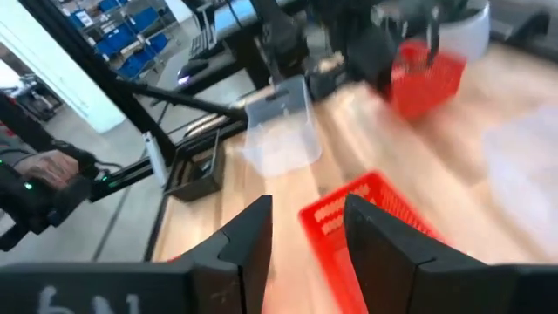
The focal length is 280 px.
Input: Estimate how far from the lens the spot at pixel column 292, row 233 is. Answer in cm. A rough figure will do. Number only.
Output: 42
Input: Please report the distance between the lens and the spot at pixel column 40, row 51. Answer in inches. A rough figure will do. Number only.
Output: 133
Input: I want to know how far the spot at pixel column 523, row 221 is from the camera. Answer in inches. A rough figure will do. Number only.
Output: 12
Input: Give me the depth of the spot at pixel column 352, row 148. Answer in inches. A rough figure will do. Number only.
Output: 19
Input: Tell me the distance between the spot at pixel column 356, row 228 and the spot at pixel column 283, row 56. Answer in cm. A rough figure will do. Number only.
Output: 55
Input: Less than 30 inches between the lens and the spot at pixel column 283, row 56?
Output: Yes
